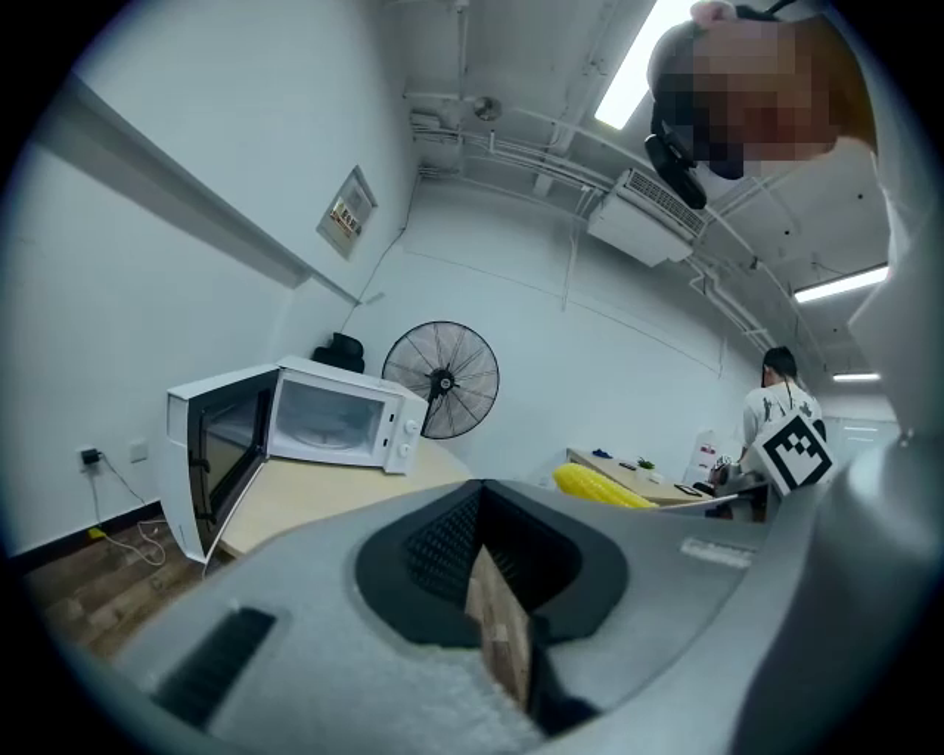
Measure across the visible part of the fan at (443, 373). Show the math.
True size: about 74.3 cm
Edges: (414, 330), (477, 422)
Size in the image = sqrt((477 - 414)^2 + (422 - 330)^2) = 112 px
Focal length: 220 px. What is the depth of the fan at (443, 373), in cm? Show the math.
Depth = focal length * true size / size in the image = 220 * 74.3 / 112 = 145.9 cm
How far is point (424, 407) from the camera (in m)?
0.667
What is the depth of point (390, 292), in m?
1.904
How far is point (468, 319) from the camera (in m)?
1.947
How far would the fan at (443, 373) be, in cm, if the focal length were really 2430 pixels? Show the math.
Depth = focal length * true size / size in the image = 2430 * 74.3 / 112 = 1612.0 cm
